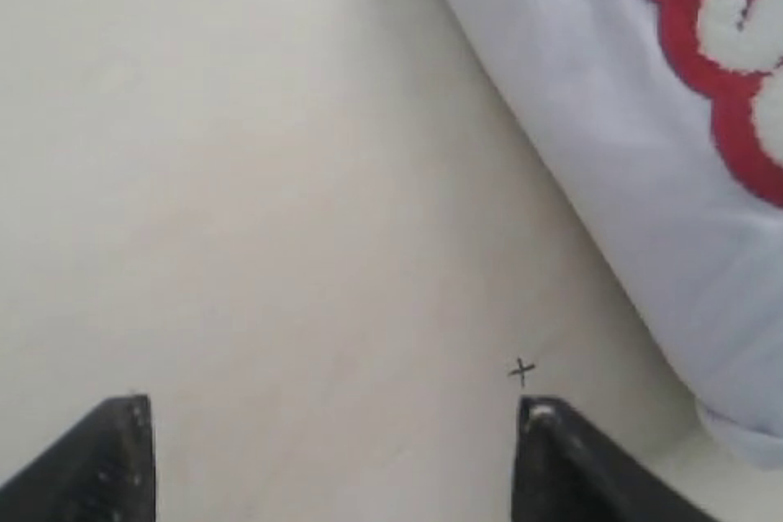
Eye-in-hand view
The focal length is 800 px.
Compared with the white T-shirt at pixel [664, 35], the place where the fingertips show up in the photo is lower.
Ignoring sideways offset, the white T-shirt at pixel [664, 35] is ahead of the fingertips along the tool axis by 7.1 in.
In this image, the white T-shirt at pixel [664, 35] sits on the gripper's right.
